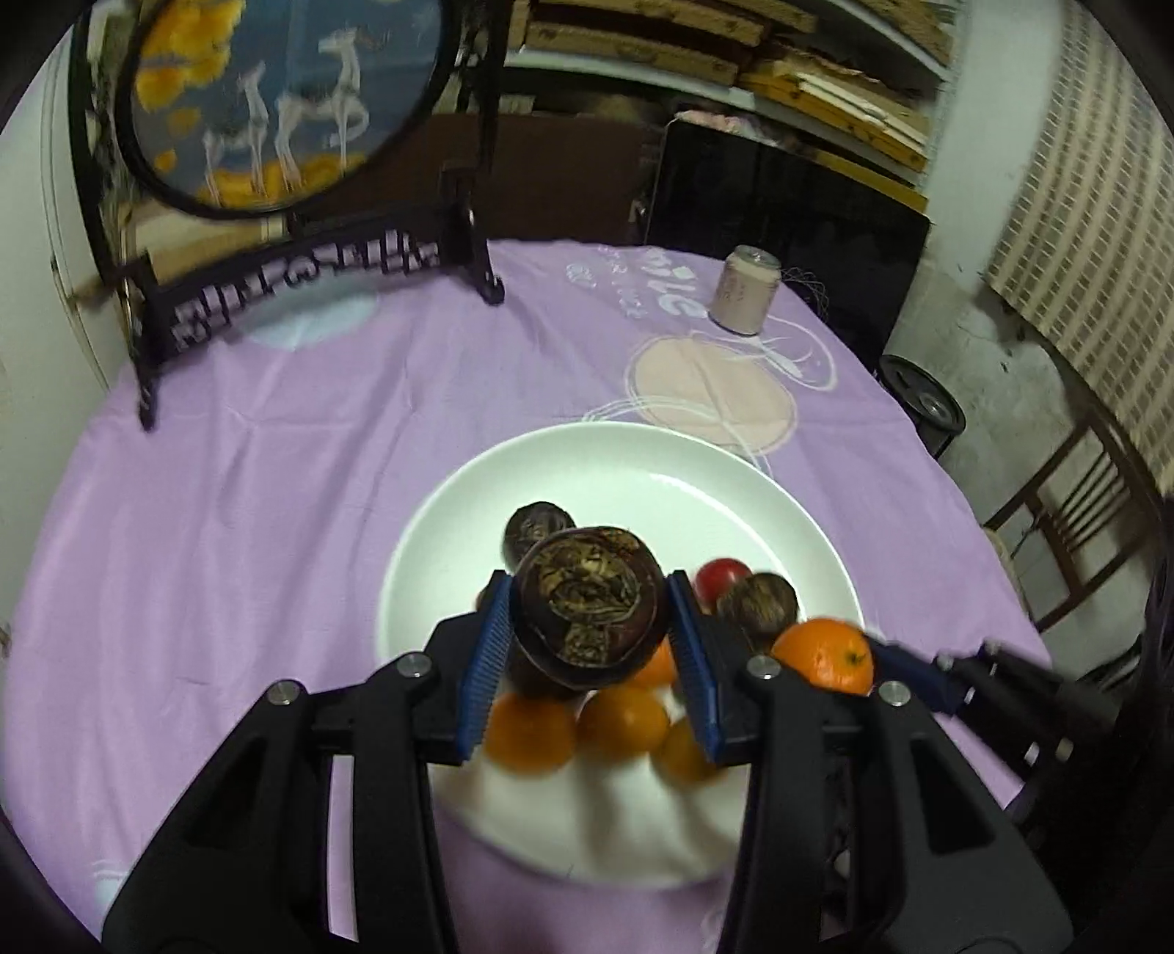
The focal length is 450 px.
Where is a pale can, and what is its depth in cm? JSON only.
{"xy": [752, 276], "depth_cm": 42.3}
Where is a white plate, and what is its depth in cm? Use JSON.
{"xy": [695, 501], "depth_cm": 28.2}
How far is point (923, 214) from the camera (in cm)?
101.7
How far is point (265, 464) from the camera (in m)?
0.257
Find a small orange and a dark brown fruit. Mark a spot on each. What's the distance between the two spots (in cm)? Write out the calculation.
Small orange: pixel (829, 654), depth ≈ 11.3 cm
Dark brown fruit: pixel (536, 521), depth ≈ 23.3 cm
Difference across the image ≈ 10.3 cm
Depth difference = 23.3 - 11.3 = 12.0 cm
Total distance = sqrt(difference across the image^2 + depth difference^2) = sqrt(10.3^2 + 12.0^2) = 15.8 cm
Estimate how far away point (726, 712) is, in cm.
6.9
